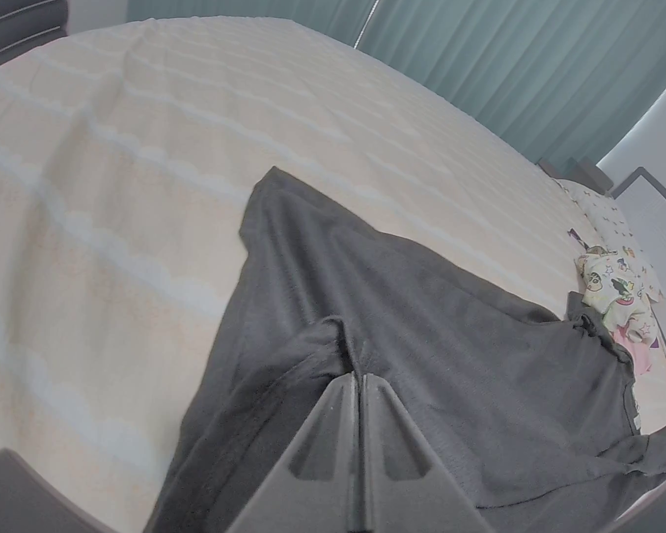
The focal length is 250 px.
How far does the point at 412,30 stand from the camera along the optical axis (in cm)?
93.1

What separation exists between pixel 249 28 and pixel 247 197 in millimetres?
681

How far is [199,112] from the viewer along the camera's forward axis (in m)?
0.205

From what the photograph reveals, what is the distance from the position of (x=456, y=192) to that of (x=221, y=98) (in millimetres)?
313

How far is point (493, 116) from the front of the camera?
1148 millimetres

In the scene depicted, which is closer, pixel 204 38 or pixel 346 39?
pixel 204 38

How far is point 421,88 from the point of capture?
0.808 m

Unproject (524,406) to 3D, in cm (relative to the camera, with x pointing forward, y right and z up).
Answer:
(13.9, 13.3, -10.2)

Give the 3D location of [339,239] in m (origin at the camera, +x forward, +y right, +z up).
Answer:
(0.161, 0.004, 0.017)

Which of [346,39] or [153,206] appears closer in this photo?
[153,206]

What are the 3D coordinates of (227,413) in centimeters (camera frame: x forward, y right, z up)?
(9.1, -4.3, -5.9)

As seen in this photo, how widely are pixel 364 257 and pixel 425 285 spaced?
0.049m

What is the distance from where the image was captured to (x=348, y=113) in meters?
0.330

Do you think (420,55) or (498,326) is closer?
(498,326)

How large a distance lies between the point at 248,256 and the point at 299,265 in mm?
31

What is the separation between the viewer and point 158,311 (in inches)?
4.44

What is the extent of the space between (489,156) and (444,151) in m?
0.283

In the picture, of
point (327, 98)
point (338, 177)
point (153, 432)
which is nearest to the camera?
point (153, 432)

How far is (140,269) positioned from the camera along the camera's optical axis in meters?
0.119

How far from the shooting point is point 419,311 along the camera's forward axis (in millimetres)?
151

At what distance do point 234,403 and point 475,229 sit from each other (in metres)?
0.294

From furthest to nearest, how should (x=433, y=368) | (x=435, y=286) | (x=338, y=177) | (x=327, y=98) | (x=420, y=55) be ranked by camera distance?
(x=420, y=55), (x=327, y=98), (x=338, y=177), (x=435, y=286), (x=433, y=368)

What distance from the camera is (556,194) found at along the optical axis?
77.0 centimetres
